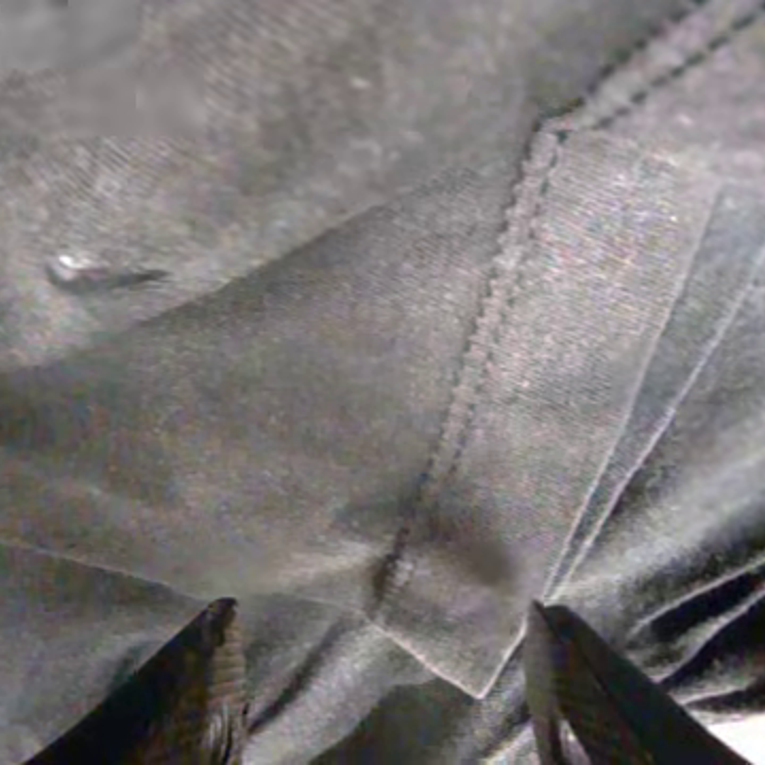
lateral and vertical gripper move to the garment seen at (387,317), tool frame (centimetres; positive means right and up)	(-0.2, 3.8)
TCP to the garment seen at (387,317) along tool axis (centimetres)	2.1
